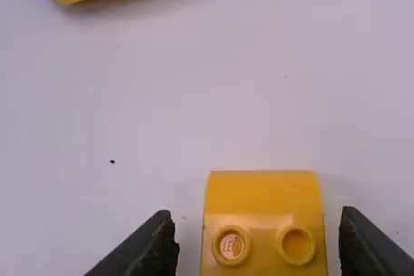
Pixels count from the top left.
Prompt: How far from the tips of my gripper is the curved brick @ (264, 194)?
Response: about 1.0 cm

